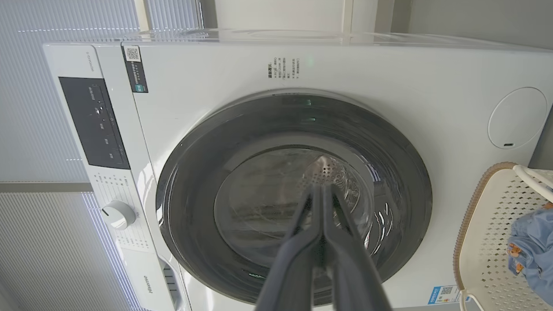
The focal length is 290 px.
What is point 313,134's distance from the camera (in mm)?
423

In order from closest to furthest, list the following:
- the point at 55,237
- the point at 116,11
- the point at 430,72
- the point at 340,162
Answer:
1. the point at 430,72
2. the point at 340,162
3. the point at 116,11
4. the point at 55,237

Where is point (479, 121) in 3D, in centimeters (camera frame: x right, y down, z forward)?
(32.0, -5.4, 41.8)

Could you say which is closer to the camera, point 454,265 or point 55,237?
point 454,265

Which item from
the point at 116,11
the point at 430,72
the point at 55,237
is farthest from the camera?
the point at 55,237

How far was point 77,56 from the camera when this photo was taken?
420 mm

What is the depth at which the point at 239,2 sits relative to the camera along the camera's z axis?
114.8 cm

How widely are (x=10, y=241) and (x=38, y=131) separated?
0.797 meters

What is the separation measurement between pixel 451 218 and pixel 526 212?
0.123 meters

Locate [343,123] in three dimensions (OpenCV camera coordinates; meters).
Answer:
(0.091, -0.044, 0.384)

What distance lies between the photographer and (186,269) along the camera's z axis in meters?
0.565

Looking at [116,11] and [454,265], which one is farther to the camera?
[116,11]

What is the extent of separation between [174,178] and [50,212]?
172.6cm

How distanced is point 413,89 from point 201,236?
0.435 metres

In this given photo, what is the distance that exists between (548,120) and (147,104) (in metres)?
0.651

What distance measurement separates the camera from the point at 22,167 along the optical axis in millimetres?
1650

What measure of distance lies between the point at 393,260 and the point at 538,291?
0.224 metres

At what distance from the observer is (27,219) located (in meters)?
1.770

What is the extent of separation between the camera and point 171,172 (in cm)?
46.9

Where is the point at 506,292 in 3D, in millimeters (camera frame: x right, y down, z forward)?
(407, 246, 465)

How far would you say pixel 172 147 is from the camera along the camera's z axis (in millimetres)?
470

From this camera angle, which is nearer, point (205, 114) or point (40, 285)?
point (205, 114)

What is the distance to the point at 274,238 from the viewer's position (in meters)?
0.591
